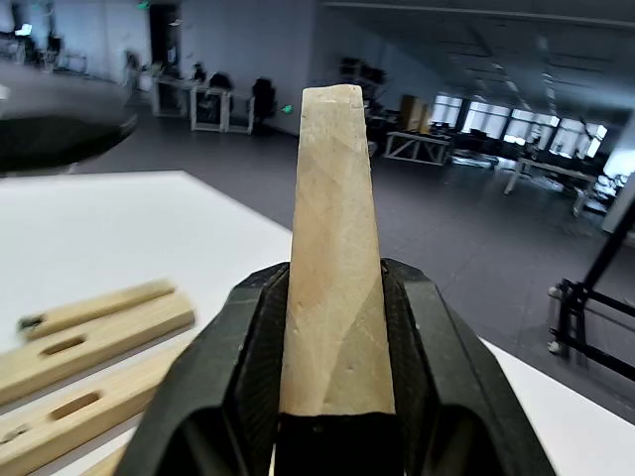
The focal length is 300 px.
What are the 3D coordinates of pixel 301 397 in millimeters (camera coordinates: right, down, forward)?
(-7, 35, 73)

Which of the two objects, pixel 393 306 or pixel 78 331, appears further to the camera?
pixel 78 331

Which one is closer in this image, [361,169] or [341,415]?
[341,415]

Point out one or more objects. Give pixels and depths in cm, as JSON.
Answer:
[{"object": "crossbar", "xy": [335, 259], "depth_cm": 9.1}]

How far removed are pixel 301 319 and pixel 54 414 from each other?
0.25m

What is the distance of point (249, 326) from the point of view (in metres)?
0.06

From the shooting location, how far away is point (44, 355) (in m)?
0.27

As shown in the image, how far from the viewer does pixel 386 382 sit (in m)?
0.07

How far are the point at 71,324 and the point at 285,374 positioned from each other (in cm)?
34.5

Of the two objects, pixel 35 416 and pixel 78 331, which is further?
pixel 78 331

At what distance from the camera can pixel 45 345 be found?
273 mm

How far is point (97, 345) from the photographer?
28.4cm

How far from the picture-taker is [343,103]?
0.12 m

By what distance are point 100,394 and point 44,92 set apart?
21.8 cm

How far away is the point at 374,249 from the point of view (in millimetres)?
93

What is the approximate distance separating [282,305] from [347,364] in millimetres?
23

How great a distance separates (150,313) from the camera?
1.103ft

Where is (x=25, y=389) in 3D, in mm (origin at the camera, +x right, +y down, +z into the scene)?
(-246, 110, 240)
